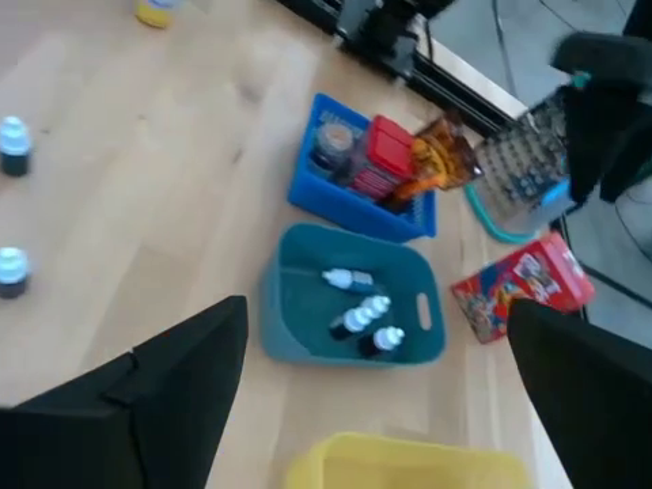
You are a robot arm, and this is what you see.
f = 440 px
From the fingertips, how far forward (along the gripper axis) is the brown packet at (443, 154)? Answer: About 13.7 inches, forward only.
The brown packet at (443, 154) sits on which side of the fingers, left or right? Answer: Should be right.
